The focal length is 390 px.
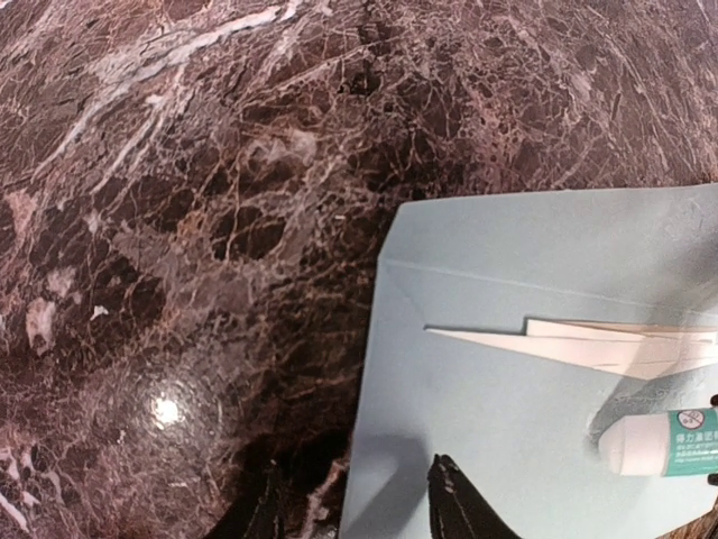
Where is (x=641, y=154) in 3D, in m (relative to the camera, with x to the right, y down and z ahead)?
(0.118, -0.047, 0.120)

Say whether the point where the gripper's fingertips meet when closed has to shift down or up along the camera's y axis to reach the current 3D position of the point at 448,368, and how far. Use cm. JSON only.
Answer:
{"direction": "up", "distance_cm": 2.7}

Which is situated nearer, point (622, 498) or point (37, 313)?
point (37, 313)

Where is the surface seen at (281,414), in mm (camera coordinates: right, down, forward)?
(-18, 38, 97)

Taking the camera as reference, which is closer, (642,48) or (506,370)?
(506,370)

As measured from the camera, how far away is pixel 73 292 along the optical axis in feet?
0.295

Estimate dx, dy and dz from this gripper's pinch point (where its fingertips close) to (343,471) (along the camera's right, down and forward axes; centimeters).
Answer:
(-0.4, 0.2, 0.5)

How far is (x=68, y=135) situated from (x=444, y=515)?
0.147m

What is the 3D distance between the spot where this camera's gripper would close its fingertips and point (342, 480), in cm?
0.8

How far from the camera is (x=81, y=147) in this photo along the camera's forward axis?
92 mm

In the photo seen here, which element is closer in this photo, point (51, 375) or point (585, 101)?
point (51, 375)

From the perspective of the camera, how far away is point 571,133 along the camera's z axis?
115mm

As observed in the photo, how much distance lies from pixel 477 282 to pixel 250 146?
2.91 inches

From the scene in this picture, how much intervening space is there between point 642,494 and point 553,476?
0.065 m

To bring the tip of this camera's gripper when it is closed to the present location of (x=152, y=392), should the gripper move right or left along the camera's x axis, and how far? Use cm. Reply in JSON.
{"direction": "left", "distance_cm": 5.6}

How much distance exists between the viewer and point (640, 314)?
117 millimetres

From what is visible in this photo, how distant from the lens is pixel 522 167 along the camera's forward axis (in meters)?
0.111

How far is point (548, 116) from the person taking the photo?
0.114 meters

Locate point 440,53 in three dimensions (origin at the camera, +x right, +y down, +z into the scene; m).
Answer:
(0.030, -0.071, 0.109)

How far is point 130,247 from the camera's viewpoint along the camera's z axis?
9.3 centimetres

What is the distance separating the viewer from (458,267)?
0.106m

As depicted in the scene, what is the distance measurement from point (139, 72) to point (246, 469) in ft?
0.398

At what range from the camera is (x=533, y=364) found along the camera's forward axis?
0.354 feet

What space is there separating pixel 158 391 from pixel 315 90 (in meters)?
0.095

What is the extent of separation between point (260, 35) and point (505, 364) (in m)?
0.125
